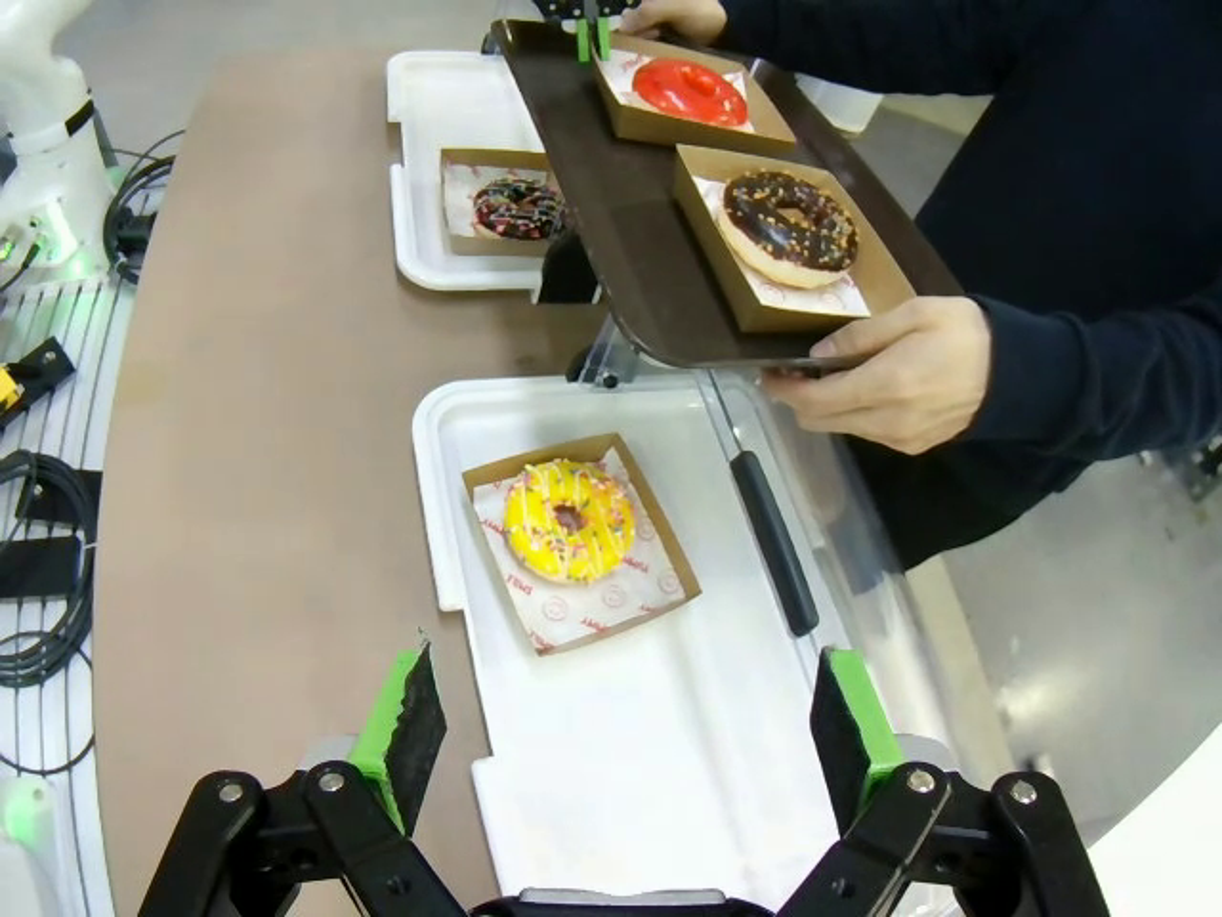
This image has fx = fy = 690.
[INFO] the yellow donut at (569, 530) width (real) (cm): 9
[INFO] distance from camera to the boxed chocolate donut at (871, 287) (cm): 40
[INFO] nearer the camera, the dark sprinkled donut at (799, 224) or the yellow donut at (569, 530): dark sprinkled donut
